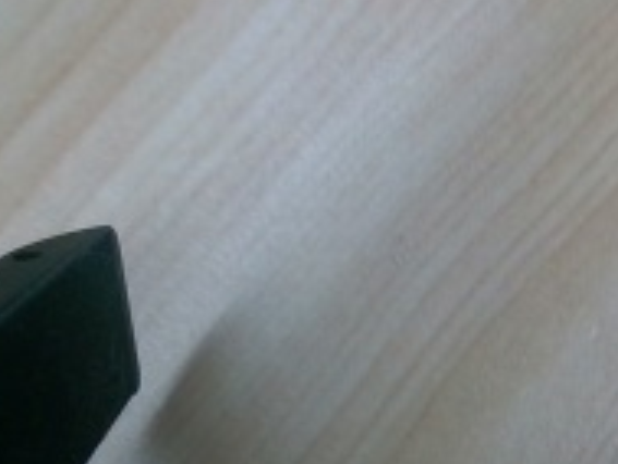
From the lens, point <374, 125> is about 11.5 centimetres away.
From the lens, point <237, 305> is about 10.8 centimetres away.
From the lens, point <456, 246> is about 10.5 centimetres away.
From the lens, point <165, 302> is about 11.0 centimetres away.
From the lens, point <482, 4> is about 12.1 centimetres away.
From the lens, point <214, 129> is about 12.0 centimetres away.
